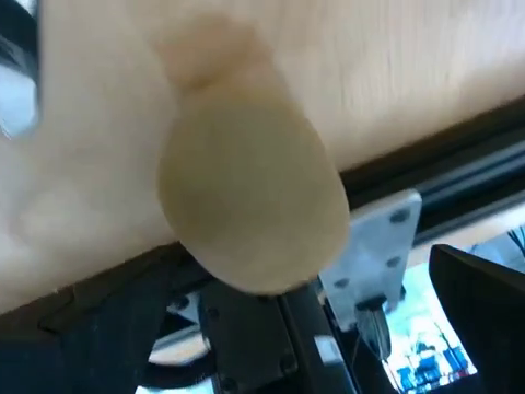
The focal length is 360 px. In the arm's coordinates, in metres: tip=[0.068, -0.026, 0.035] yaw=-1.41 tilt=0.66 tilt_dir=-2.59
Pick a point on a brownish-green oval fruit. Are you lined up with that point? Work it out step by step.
Brownish-green oval fruit: at (251, 193)
Spot straight below the gripper: (267, 169)
Error right in the picture ≈ -0.013 m
Error up in the picture ≈ 0.032 m (measured parallel to the ground, though from here the point appears below the landing spot)
Picture right, in the arm's axes = (cos(yaw), sin(yaw)) = (cos(-1.41), sin(-1.41)) = (0.160, -0.987)
Picture up, in the arm's axes = (-sin(yaw), cos(yaw)) = (0.987, 0.160)
Move = error right × picture right + error up × picture up = -0.013 × (0.160, -0.987) + 0.032 × (0.987, 0.160) = (0.030, 0.018) m
Target = tip + move = (0.068, -0.026) + (0.030, 0.018) = (0.098, -0.008) m
Length of the move = √(0.030² + 0.018²) = 0.035 m
Lined up (within 0.02 m)? 0.035 ≥ 0.02, so no
